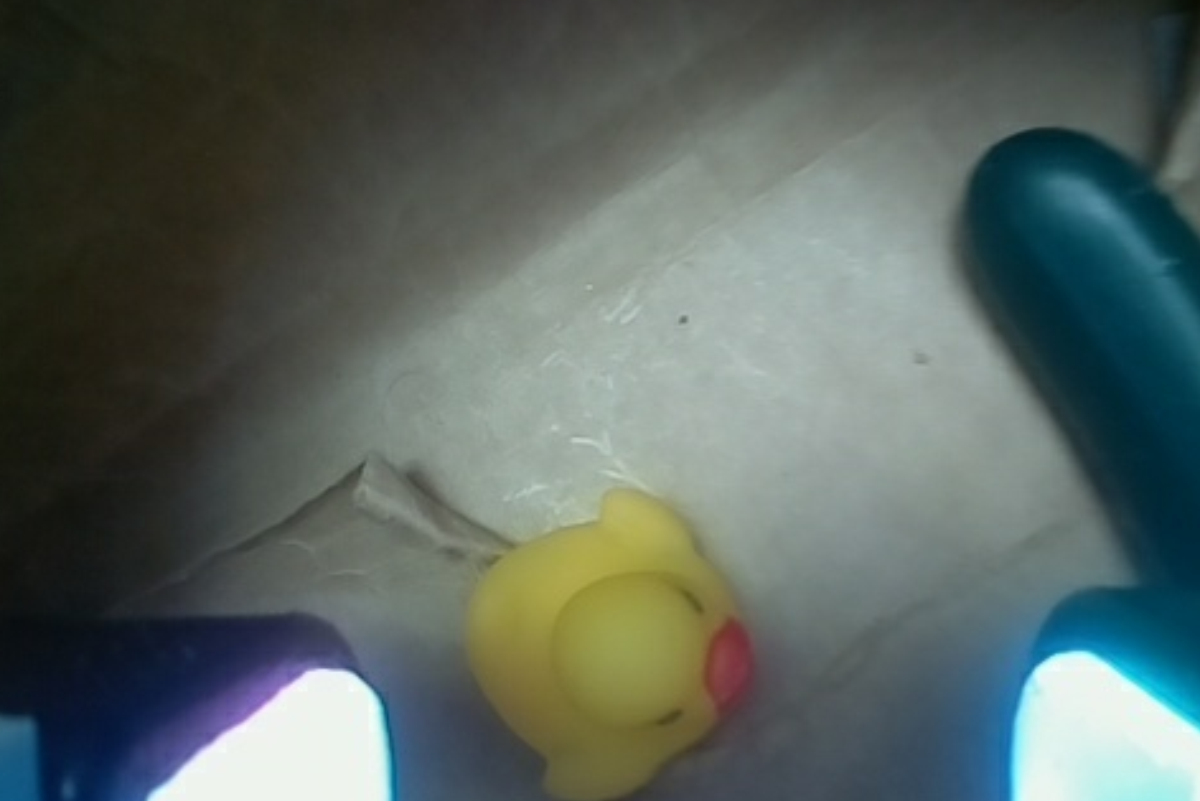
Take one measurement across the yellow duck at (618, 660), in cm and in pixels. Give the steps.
Real size ~ 3.3 cm
Opposite edges: (541, 537), (678, 754)
Size in pixels = sqrt((678 - 541)**2 + (754 - 537)**2) = 257 px
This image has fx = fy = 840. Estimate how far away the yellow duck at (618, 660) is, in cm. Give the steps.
Depth = focal length * real size / size in pixels = 840 * 3.3 / 257 = 10.8 cm
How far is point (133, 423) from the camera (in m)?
0.12
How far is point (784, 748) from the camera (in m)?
0.11
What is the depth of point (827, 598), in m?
0.12
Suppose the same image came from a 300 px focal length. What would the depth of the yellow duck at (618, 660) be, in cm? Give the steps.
Depth = focal length * real size / size in pixels = 300 * 3.3 / 257 = 3.9 cm
